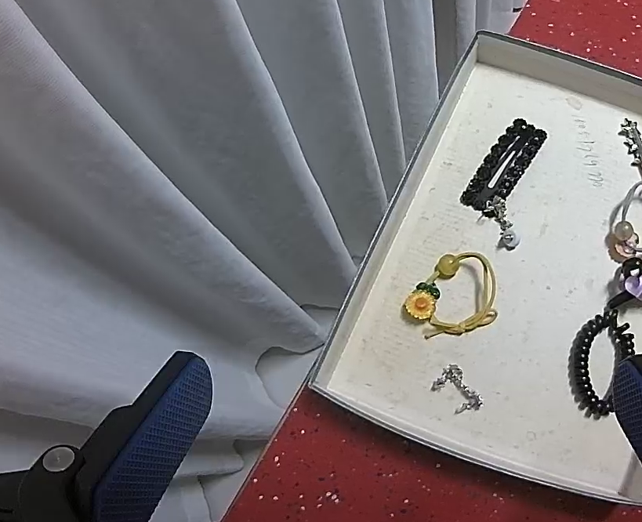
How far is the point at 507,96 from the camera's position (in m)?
0.34

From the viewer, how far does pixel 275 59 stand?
0.42 meters

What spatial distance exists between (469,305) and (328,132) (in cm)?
30.5

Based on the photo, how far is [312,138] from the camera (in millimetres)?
535

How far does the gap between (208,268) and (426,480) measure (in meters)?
0.30

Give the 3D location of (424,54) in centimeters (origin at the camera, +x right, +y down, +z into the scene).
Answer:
(13.9, -28.9, 62.4)

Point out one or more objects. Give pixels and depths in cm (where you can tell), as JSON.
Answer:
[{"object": "yellow sunflower tie", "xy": [453, 298]}, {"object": "black clip", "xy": [504, 164], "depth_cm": 32.0}]

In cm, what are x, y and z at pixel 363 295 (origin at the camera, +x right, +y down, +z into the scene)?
(2.7, 2.3, 31.2)

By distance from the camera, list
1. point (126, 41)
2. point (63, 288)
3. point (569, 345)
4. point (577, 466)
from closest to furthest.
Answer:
point (577, 466) < point (569, 345) < point (126, 41) < point (63, 288)

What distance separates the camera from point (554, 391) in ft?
0.88

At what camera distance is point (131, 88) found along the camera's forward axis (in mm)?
336

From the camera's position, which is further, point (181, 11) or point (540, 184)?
point (540, 184)

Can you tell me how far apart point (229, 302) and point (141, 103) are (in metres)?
0.28

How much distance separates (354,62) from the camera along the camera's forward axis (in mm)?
511

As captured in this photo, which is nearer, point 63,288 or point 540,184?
point 540,184

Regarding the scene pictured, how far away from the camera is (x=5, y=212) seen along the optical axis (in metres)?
0.33

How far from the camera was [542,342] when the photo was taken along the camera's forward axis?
280mm

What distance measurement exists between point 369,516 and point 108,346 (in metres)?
0.29
